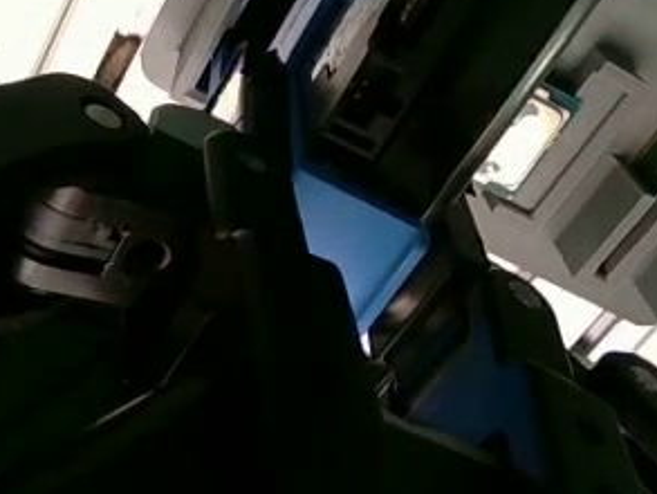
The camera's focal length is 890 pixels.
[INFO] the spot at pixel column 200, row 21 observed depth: 24.4 centimetres
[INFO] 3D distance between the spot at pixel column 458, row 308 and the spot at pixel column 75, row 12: 18.0 centimetres
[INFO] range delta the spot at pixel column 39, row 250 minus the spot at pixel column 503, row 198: -18.4 centimetres
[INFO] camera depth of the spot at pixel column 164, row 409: 8.1 centimetres
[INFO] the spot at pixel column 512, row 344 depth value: 11.2 centimetres
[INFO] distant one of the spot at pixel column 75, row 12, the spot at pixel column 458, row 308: the spot at pixel column 75, row 12
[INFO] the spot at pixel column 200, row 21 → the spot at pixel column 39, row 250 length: 15.7 centimetres
